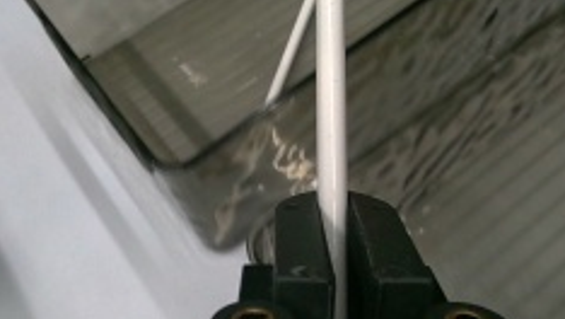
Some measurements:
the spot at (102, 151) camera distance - 27.0 centimeters
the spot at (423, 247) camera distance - 22.4 centimeters
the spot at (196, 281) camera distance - 22.7 centimeters
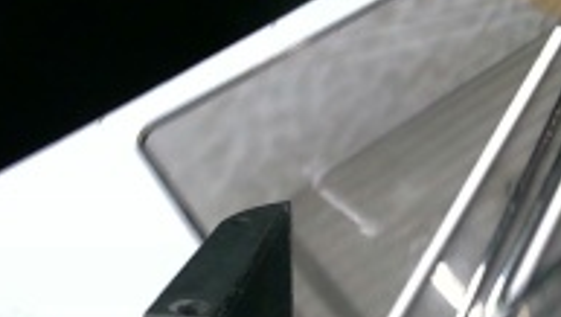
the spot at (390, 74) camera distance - 31.3 centimeters
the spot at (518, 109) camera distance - 31.4 centimeters
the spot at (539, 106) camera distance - 31.4 centimeters
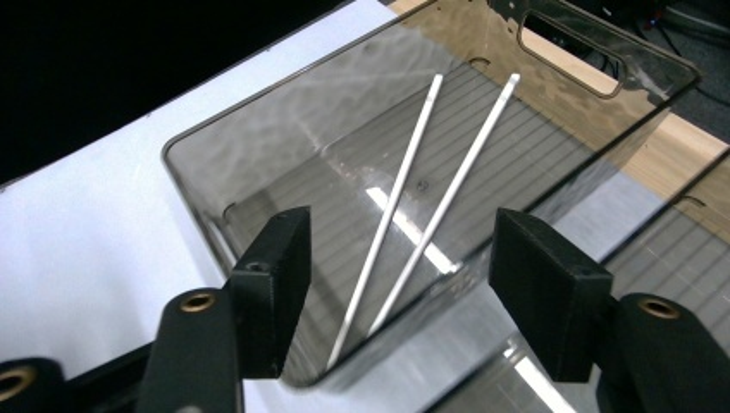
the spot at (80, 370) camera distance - 22.9 centimeters
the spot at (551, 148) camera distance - 27.2 centimeters
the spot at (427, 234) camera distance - 24.8 centimeters
